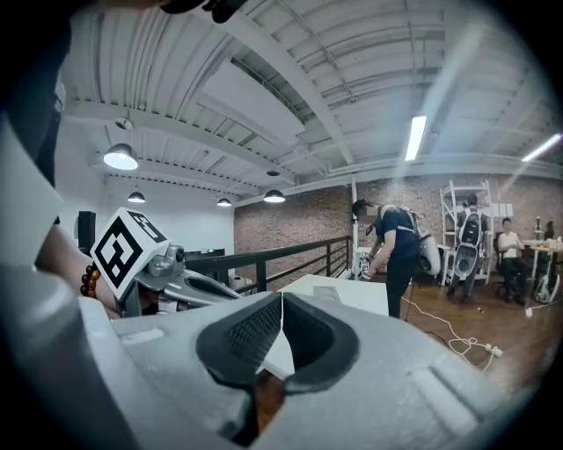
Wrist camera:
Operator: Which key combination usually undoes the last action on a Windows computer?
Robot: Ctrl+Z
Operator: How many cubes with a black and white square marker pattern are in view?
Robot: One
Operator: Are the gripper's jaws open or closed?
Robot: Closed, with the tips together
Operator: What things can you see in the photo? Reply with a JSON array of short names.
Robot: ["gripper", "marker cube", "beaded bracelet", "people", "railing", "white table", "brick wall", "hanging lamps", "ceiling lights", "white shelving", "white cable", "wooden floor"]
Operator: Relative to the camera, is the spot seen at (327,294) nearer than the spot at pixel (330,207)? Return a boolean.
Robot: true
